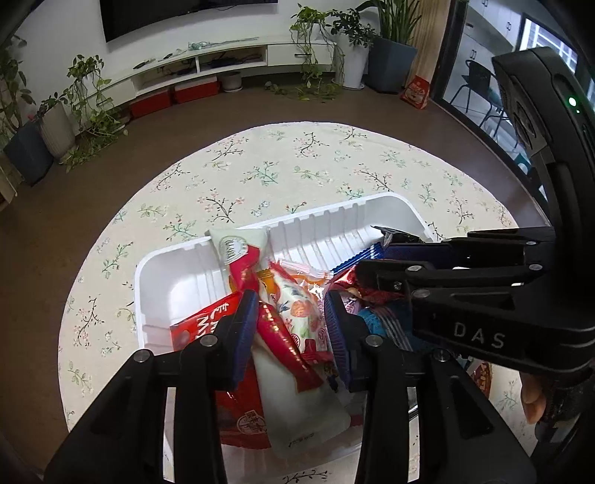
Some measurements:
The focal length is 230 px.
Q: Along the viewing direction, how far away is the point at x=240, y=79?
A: About 152.2 centimetres from the camera.
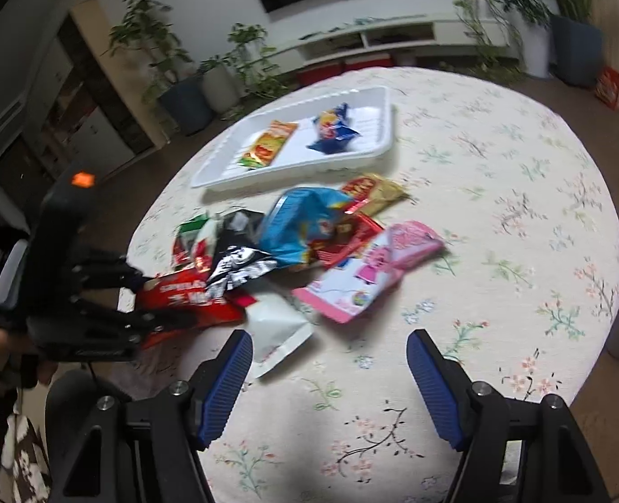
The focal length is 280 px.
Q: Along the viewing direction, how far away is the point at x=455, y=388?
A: About 6.9 centimetres from the camera.
